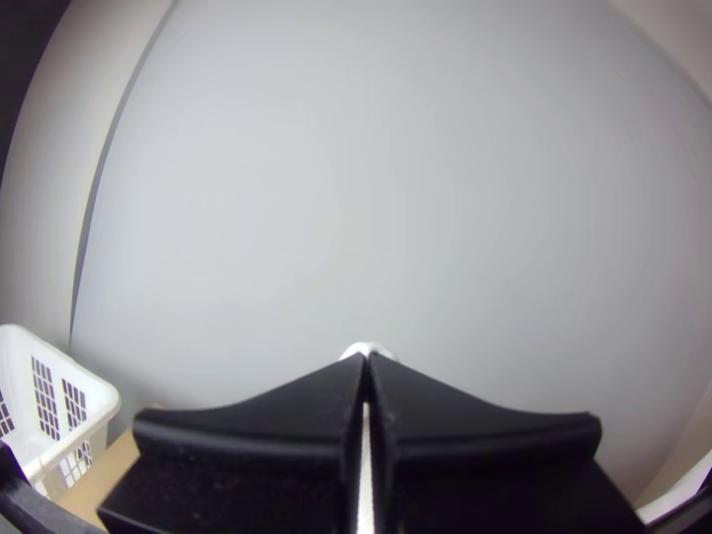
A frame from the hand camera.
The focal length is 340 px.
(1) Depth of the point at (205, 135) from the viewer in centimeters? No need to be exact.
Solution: approx. 59 centimetres
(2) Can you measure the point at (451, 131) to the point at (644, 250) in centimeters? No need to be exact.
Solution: approx. 51 centimetres
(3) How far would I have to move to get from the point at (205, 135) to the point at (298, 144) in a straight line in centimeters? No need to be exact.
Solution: approx. 19 centimetres
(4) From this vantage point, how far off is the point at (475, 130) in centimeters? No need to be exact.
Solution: approx. 56 centimetres
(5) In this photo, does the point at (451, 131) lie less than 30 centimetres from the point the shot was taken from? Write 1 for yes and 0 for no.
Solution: 0
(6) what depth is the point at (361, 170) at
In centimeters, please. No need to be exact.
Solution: approx. 58 centimetres
